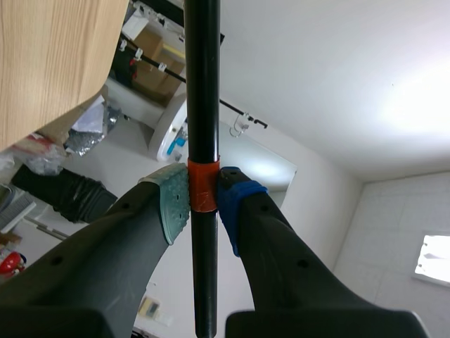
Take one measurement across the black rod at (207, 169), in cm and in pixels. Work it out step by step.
Actual span ≈ 1.3 cm
Endpoints: (188, 169), (219, 169)
Apparent span = 219 − 188 = 31 px
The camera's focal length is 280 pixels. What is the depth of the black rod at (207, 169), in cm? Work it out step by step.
Distance from the camera = focal length × actual span ÷ apparent span = 280 × 1.3 ÷ 31 = 11.7 cm
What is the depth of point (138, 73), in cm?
213.9
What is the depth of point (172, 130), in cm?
211.7
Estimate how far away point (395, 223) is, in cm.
218.6
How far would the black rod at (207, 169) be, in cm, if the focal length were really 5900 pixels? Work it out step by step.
Distance from the camera = focal length × actual span ÷ apparent span = 5900 × 1.3 ÷ 31 = 247.4 cm
